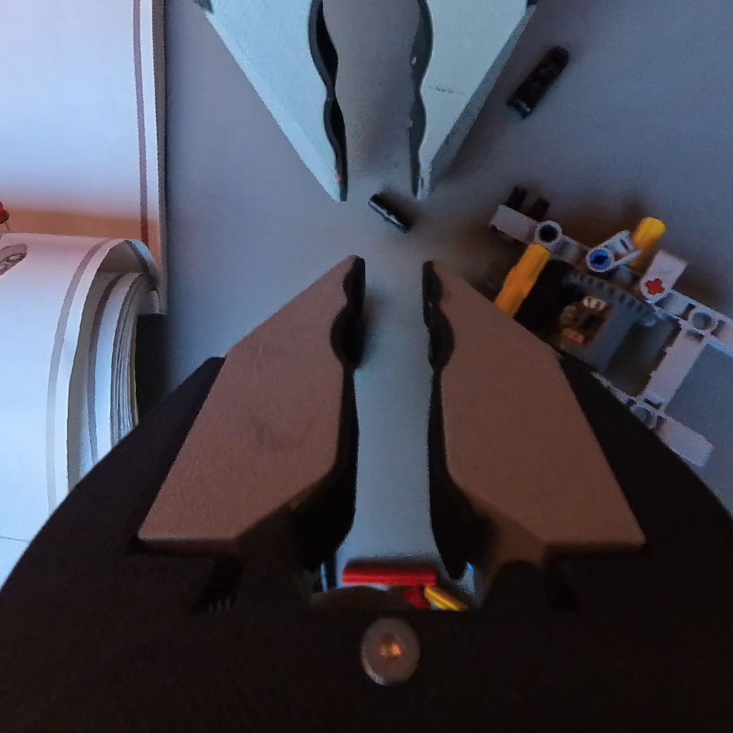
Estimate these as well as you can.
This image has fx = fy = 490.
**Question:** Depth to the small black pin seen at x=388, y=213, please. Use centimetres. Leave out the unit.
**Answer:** 15.7

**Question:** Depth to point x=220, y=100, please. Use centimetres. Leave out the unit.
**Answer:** 16.4

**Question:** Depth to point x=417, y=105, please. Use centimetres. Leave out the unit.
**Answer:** 11.7

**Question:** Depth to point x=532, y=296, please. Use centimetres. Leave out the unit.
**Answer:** 14.2

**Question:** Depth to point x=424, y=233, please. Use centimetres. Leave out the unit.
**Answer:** 16.0

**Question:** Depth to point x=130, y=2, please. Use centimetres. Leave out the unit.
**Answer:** 15.9

